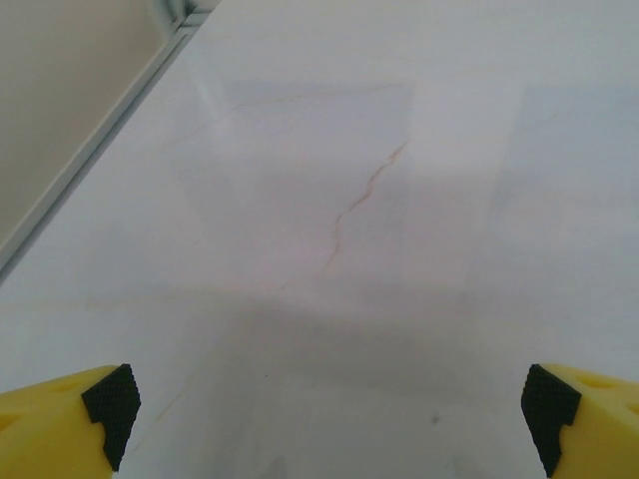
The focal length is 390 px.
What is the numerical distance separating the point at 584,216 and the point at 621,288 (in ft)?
0.131

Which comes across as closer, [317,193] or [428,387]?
[428,387]

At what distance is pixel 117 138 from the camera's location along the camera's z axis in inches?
11.17

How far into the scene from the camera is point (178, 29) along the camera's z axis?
1.394ft

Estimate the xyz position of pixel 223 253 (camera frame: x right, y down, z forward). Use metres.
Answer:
(-0.051, 0.008, 0.208)

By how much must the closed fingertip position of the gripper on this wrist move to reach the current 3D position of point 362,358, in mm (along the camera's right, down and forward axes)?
(16, 16, 71)

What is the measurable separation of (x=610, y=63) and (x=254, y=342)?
0.282m

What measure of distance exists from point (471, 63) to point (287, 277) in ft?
0.673

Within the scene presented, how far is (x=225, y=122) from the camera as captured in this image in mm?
276

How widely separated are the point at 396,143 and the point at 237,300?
0.132m

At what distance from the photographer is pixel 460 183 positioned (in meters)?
0.212

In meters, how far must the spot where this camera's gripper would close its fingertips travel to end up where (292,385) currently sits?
0.075

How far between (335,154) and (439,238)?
0.279 feet

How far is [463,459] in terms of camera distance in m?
0.139

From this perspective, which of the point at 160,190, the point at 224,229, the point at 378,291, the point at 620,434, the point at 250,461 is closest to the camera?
the point at 620,434

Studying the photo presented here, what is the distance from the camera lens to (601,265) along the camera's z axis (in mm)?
173

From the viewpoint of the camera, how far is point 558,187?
20.2 cm

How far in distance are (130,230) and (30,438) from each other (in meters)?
0.180

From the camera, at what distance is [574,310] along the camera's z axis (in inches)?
6.43

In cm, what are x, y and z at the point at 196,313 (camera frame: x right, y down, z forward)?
(-6.0, 3.6, 18.9)

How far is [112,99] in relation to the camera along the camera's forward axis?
38.1cm

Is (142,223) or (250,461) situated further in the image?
(142,223)

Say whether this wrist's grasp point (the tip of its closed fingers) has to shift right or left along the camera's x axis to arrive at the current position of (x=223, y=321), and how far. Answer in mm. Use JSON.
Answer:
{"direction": "left", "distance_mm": 47}

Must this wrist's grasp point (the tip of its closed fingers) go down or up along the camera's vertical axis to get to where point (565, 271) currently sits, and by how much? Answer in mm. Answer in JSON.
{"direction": "up", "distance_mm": 20}

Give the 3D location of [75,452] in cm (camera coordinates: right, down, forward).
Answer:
(-4.7, 4.1, 7.4)

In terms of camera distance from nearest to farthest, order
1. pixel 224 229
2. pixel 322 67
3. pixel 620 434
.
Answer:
1. pixel 620 434
2. pixel 224 229
3. pixel 322 67

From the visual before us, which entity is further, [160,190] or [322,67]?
[322,67]
